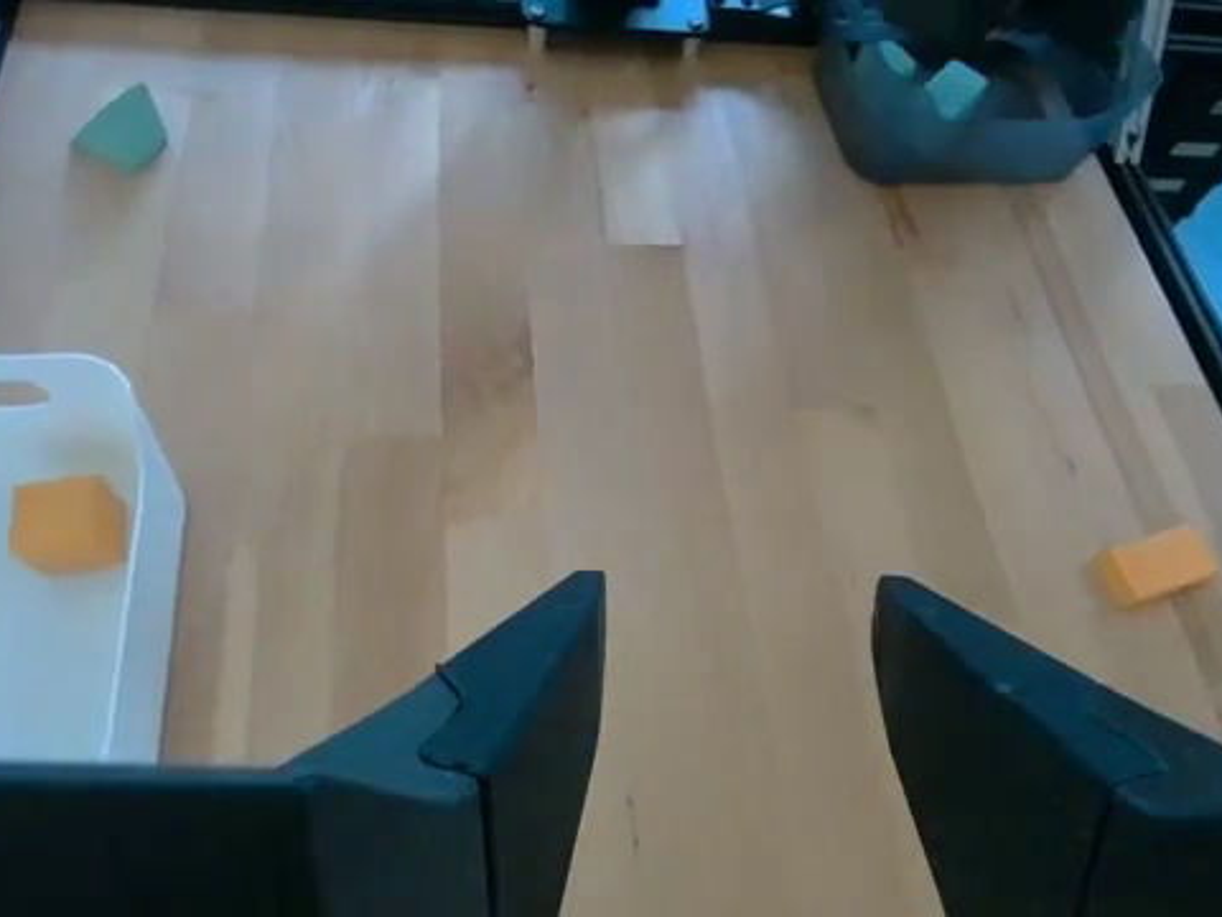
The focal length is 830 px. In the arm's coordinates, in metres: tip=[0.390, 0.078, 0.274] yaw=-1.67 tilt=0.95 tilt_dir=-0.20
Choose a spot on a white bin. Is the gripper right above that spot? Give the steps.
White bin: at (6, 658)
Where the gripper would land: (604, 889)
Offset right in the image ≈ -0.253 m
Offset up in the image ≈ 0.078 m
Image right, in the arm's axes = (cos(yaw), sin(yaw)) = (cos(-1.67), sin(-1.67)) = (-0.099, -0.995)
Image up, in the arm's axes = (-sin(yaw), cos(yaw)) = (0.995, -0.099)
Move = offset right * image right + offset up * image up = -0.253 * (-0.099, -0.995) + 0.078 * (0.995, -0.099) = (0.103, 0.244) m
Goal = tip + move = (0.390, 0.078) + (0.103, 0.244) = (0.493, 0.322) m
Length of the move = sqrt(0.103^2 + 0.244^2) = 0.265 m
Lined up (within 0.02 m)? 0.265 >= 0.02, so no
